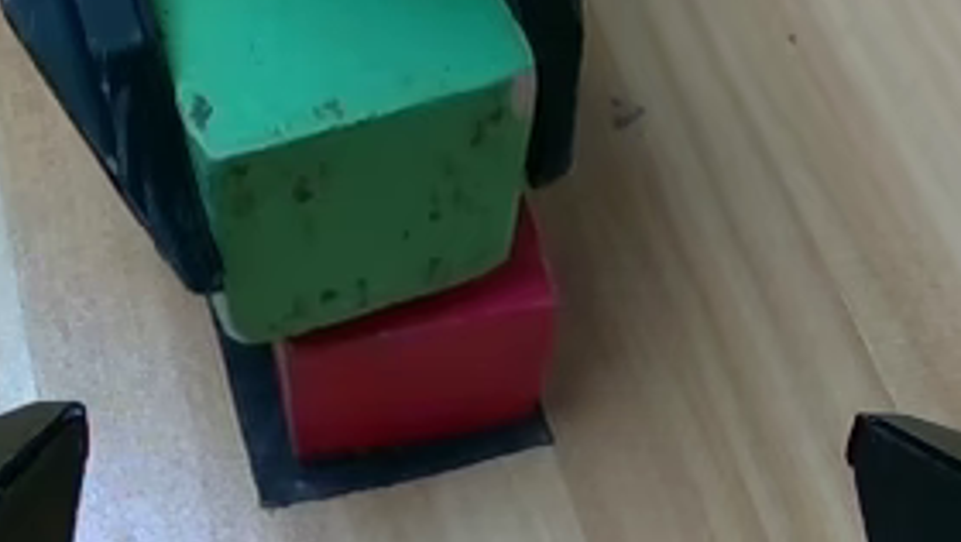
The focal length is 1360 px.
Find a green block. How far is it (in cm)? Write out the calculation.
Position in the image: (324, 84)
Edge pixels: (188, 129), (529, 51)
Size in pixels = √((529 − 188)² + (129 − 51)²) = 350 px
Actual size ≈ 4.2 cm
Distance from the camera = focal length × actual size ÷ size in pixels = 1360 × 4.2 ÷ 350 = 16.3 cm
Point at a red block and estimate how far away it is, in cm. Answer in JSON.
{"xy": [430, 348], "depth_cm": 20.2}
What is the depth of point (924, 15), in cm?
25.9
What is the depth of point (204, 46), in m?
0.17
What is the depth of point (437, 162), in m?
0.17
